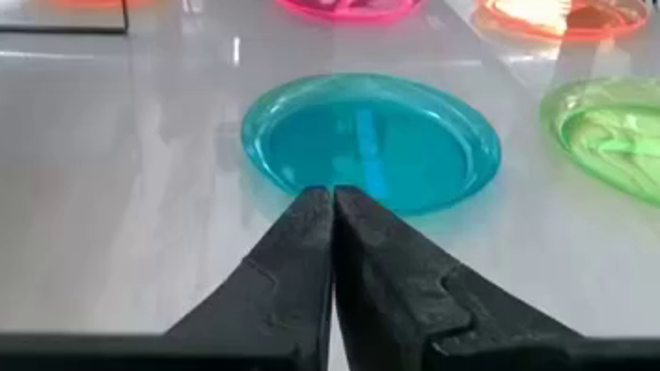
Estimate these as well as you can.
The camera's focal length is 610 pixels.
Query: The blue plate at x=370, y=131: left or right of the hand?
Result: right
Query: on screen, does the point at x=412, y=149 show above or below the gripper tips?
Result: above
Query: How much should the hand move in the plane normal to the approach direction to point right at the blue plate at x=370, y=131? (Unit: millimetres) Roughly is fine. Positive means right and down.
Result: [51, 92]
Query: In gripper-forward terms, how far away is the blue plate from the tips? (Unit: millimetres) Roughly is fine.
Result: 282
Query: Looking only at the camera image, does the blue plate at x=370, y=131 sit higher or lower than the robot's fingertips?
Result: higher
